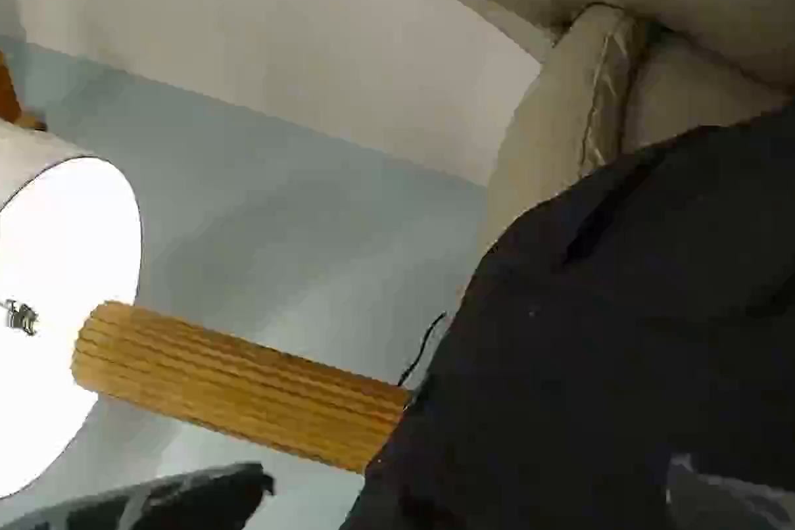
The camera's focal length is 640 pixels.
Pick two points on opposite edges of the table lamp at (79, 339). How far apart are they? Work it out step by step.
True size ≈ 43.0 cm
Edge pixels: (6, 496), (139, 214)
Size in the image = √((139 − 6)² + (496 − 214)²) = 312 px
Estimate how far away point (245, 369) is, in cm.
76.2
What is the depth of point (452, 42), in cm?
125.6
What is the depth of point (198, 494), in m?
0.097
